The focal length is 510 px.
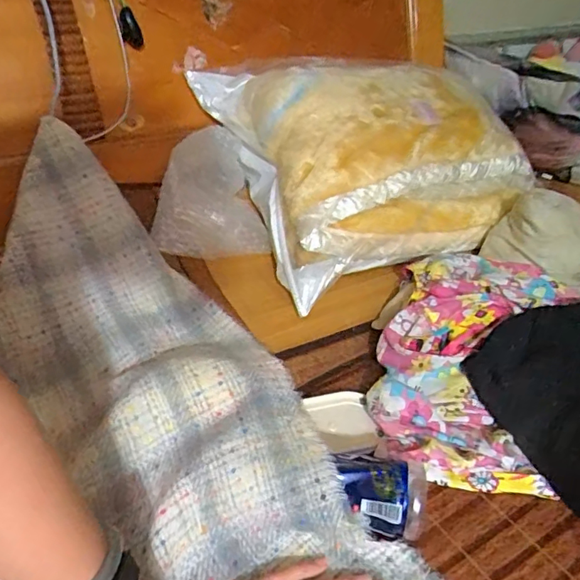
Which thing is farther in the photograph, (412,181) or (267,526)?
(412,181)

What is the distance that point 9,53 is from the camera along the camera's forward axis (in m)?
0.676

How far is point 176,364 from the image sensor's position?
53.2 cm

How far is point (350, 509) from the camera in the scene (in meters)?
0.442

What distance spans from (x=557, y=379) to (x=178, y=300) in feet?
1.501

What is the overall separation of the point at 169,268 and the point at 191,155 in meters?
0.177

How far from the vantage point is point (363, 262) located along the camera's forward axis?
705 mm

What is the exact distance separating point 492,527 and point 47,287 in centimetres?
55.0

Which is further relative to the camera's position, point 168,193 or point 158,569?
point 168,193

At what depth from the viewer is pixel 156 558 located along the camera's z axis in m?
0.422

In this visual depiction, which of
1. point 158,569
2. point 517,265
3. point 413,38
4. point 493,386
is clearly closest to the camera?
point 158,569

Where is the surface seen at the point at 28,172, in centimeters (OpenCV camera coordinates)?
(-33.4, -15.0, 63.8)

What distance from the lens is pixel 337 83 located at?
0.738 m

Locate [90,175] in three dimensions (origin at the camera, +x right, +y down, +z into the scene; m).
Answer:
(-0.260, -0.149, 0.653)

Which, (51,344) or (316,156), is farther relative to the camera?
(316,156)

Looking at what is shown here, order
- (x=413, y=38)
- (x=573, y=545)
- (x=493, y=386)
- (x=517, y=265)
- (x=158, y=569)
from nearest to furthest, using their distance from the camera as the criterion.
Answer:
(x=158, y=569), (x=573, y=545), (x=493, y=386), (x=517, y=265), (x=413, y=38)

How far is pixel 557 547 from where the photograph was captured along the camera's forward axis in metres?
0.462

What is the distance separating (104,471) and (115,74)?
0.584 m

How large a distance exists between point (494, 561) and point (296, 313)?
0.347 metres

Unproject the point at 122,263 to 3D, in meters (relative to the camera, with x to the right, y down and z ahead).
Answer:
(-0.221, -0.035, 0.661)

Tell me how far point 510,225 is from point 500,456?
0.352 meters

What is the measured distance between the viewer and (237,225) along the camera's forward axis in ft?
2.372

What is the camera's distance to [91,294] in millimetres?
638
